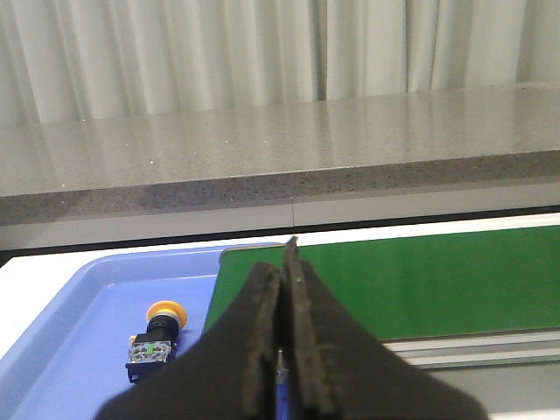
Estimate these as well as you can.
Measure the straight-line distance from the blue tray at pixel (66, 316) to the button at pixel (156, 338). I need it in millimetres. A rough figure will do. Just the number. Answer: 130
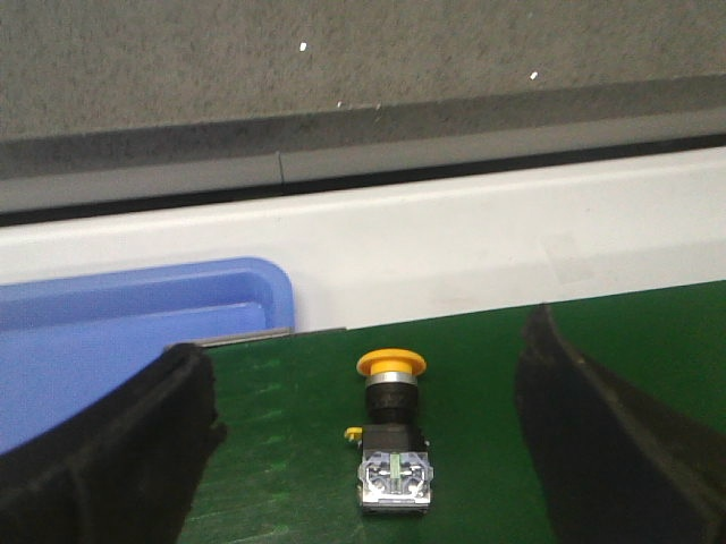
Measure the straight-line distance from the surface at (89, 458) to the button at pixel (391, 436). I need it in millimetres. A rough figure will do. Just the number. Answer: 232
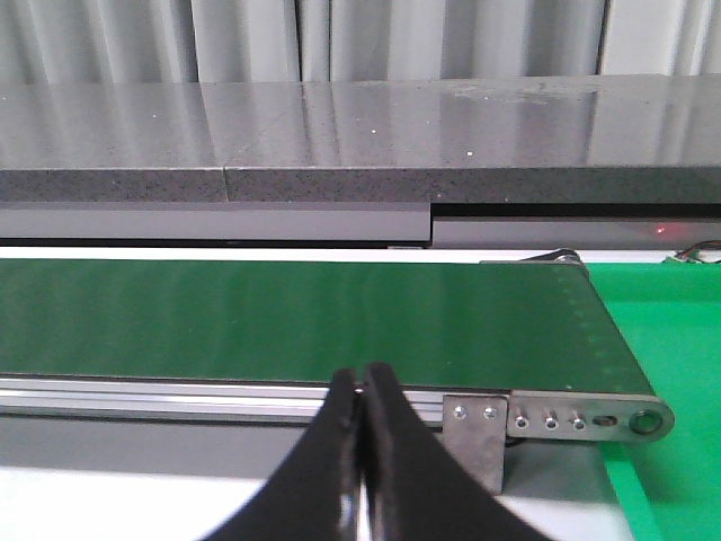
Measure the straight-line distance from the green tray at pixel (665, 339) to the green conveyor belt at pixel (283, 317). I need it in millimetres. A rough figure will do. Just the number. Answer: 301
